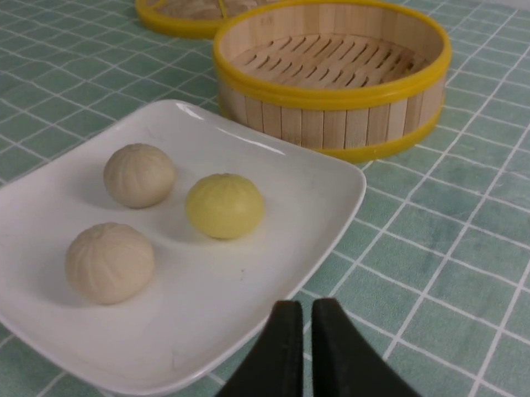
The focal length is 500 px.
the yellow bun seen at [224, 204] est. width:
2.2 in
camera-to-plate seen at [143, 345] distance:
11.6 in
